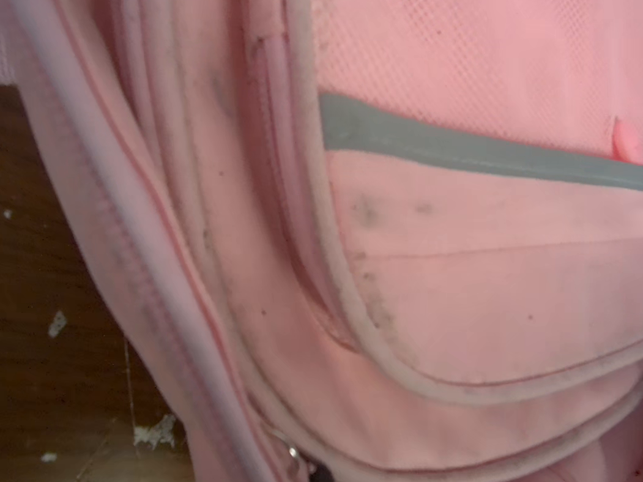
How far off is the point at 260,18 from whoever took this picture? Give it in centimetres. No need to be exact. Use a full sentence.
In camera coordinates, the point at 260,18 has a depth of 7 centimetres.

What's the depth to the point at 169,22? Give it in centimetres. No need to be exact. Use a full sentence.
From where the picture was taken, the point at 169,22 is about 7 centimetres away.

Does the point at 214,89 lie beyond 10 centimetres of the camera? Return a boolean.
False

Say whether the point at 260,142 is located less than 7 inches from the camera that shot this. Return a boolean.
True

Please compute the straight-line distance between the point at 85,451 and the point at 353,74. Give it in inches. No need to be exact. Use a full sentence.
Going straight from the point at 85,451 to the point at 353,74 covers 5 inches.

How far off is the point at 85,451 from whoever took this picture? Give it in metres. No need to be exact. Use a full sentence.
The z-distance from the camera to the point at 85,451 is 0.12 metres.

